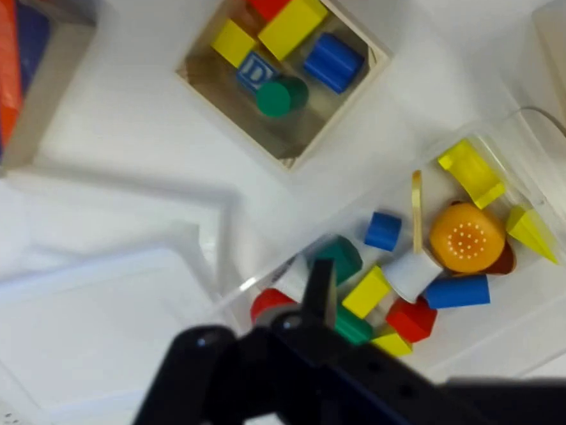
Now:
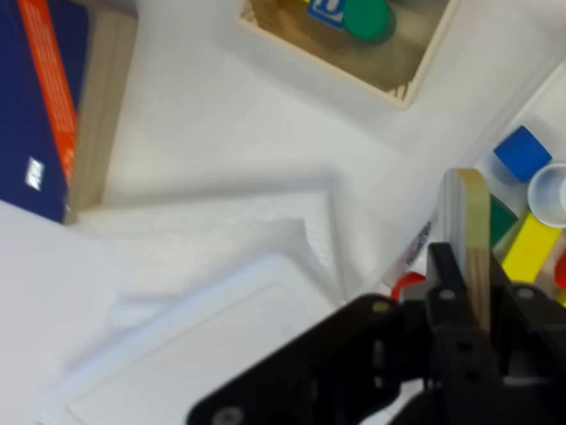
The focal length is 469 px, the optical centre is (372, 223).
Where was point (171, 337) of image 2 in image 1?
[69, 290]
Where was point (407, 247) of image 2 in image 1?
[275, 269]
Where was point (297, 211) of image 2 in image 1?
[195, 218]
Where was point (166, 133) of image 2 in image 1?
[100, 124]
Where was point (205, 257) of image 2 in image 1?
[113, 231]
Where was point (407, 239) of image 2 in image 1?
[278, 263]
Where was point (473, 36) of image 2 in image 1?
[363, 124]
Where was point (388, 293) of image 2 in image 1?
[257, 295]
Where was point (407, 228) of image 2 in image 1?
[283, 251]
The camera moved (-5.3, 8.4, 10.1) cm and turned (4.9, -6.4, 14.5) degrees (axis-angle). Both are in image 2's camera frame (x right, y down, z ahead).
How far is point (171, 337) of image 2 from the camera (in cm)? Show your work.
Match in image 1: (69, 290)
Lens distortion: small
Corrected for the turn = (69, 290) rotated by (-4.9, 6.4, -14.5) degrees = (162, 391)
Disparity in y = 391 - 337 = 54 px
Pixels from centre = 391 - 223 = 168 px
Depth = (focal length * move down - pixels from centre * move ahead) / disparity = (469 * 8.4 - 168 * 10.1) / 54 = (3939.6 - 1696.8) / 54 = 2242.8 / 54 = 41.5 cm
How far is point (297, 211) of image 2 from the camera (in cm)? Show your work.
Match in image 1: (195, 218)
Lens distortion: small
Corrected for the turn = (195, 218) rotated by (-4.9, 6.4, -14.5) degrees = (260, 294)
Disparity in y = 294 - 211 = 83 px
Pixels from centre = 294 - 223 = 71 px
Depth = (focal length * move down - pixels from centre * move ahead) / disparity = (469 * 8.4 - 71 * 10.1) / 83 = (3939.6 - 717.1) / 83 = 3222.5 / 83 = 38.8 cm
